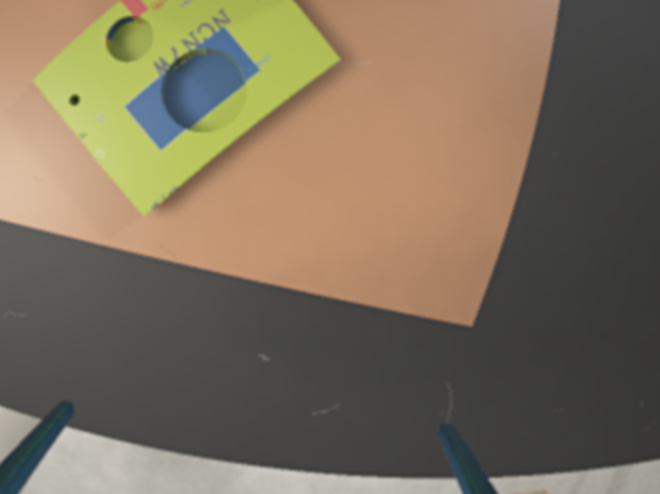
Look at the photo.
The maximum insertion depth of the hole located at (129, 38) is 0.009 m.
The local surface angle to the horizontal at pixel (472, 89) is 0°.
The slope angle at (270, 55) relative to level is 0°.
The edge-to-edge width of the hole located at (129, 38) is 0.019 m.
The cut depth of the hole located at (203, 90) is 0.010 m.
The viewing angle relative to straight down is 19°.
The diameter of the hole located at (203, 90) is 0.033 m.
